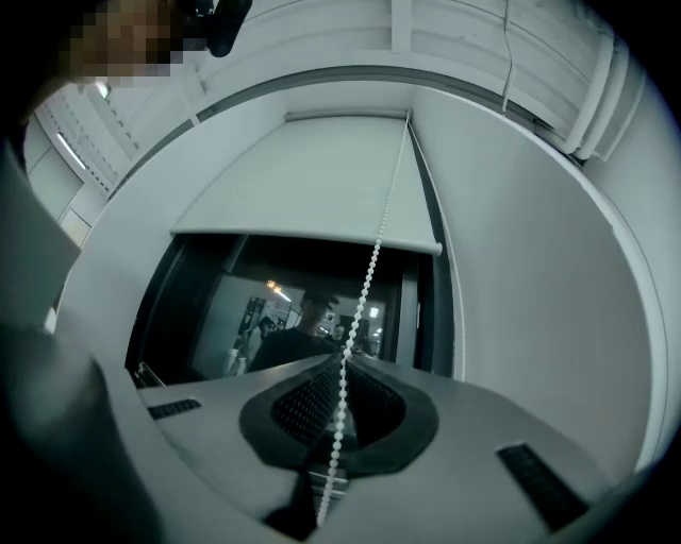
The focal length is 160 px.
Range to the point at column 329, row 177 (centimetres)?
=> Around 39.9 cm.
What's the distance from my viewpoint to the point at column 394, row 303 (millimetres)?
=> Around 296 mm.
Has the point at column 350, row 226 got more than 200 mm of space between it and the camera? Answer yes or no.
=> Yes.
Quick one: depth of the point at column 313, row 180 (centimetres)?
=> Around 39.7 cm.
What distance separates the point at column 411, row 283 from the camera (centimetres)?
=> Around 29.8 cm.
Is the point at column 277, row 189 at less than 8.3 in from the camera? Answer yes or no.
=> No.
